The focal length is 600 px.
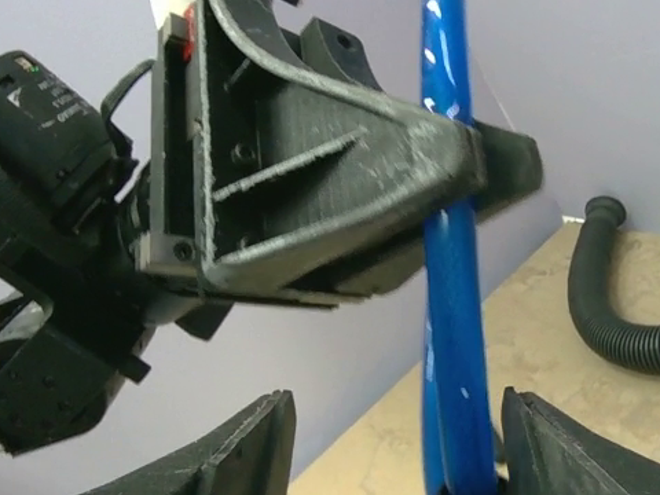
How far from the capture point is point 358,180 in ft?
0.48

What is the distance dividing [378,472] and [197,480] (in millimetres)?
658

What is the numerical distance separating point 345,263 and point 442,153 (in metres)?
0.05

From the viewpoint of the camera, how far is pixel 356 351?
32.36 inches

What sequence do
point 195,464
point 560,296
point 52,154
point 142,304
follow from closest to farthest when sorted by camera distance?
point 195,464 → point 52,154 → point 142,304 → point 560,296

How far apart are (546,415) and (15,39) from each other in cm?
71.5

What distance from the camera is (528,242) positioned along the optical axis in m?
0.88

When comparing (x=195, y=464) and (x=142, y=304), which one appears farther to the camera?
(x=142, y=304)

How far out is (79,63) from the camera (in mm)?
688

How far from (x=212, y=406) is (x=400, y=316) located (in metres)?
0.27

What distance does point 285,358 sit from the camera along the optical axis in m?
0.80

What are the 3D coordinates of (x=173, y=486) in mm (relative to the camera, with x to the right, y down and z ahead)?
(-20, 32, 81)

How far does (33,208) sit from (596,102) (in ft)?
2.05

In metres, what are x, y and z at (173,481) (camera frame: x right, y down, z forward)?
(-0.021, 0.032, 0.084)

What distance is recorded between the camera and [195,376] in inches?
30.20

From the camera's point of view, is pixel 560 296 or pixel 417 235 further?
pixel 560 296

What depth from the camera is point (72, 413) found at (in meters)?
0.28

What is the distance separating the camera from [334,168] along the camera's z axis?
0.15 meters

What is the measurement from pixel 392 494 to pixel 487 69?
0.57 m

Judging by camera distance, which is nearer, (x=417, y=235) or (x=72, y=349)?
(x=417, y=235)

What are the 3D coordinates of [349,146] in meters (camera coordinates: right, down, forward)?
(0.005, -0.025, 0.150)

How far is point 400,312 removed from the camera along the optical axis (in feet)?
2.73

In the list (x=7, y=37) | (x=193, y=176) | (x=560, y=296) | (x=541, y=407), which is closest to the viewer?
(x=541, y=407)
